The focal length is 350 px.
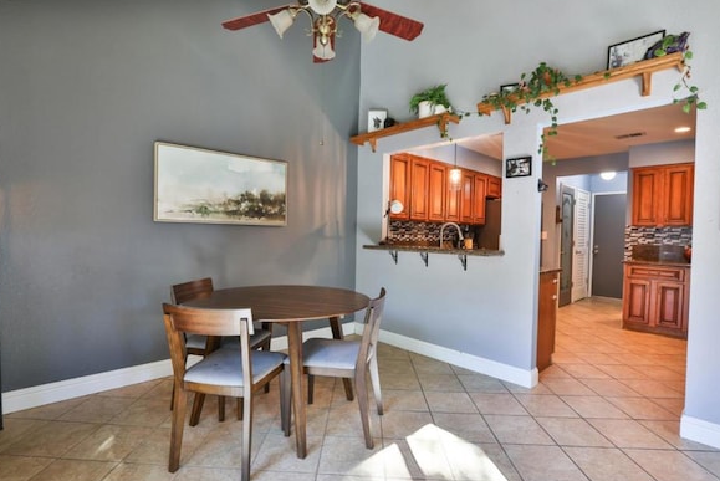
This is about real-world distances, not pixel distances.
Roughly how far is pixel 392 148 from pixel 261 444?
9.60ft

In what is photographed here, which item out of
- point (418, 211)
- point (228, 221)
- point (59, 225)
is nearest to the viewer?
point (59, 225)

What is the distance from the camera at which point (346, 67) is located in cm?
397

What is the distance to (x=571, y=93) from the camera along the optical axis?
2.59 m

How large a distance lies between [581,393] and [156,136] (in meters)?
3.79

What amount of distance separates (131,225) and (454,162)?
391cm

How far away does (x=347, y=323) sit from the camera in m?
4.13

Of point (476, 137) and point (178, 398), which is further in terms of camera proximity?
point (476, 137)

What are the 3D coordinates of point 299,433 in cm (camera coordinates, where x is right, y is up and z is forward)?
(-32, -101, 184)

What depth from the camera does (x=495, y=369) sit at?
3.01 metres

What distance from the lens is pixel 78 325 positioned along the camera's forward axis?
95.2 inches

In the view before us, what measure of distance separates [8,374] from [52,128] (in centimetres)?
161

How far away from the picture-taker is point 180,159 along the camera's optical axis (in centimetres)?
277

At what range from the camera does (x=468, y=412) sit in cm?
240

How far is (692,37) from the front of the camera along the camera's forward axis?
2.13 meters

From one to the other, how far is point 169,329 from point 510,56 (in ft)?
10.4

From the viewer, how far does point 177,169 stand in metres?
2.76

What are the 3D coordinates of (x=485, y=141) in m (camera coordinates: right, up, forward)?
(1.42, 1.13, 4.07)

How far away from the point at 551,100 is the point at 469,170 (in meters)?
2.49

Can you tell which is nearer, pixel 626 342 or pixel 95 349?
pixel 95 349

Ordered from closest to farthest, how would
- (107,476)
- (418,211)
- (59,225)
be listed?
(107,476) < (59,225) < (418,211)

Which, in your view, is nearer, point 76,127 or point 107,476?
point 107,476

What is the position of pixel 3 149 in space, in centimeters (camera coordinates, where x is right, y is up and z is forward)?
(-221, 56, 213)
